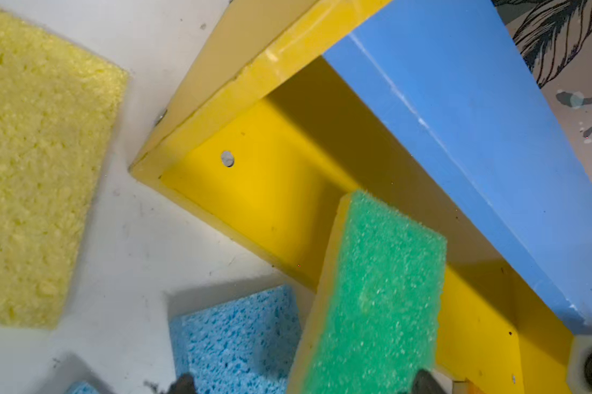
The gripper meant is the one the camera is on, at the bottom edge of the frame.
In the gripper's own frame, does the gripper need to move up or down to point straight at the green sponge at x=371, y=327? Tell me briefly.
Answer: It's down in the gripper's frame.
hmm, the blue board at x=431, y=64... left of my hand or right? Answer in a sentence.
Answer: Aligning the TCP with the blue board at x=431, y=64 requires a shift to the right.
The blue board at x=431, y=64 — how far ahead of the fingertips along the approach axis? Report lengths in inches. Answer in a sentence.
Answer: Along the tool axis, the blue board at x=431, y=64 sits beyond the tool tip by 3.4 in.
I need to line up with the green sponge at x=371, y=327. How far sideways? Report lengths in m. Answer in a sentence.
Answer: Relative to the jaws, the side-to-side position of the green sponge at x=371, y=327 is 0.038 m to the right.
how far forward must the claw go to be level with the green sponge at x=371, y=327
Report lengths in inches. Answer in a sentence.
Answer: For the fingertips to be even with the green sponge at x=371, y=327, the arm must advance 3.0 in.
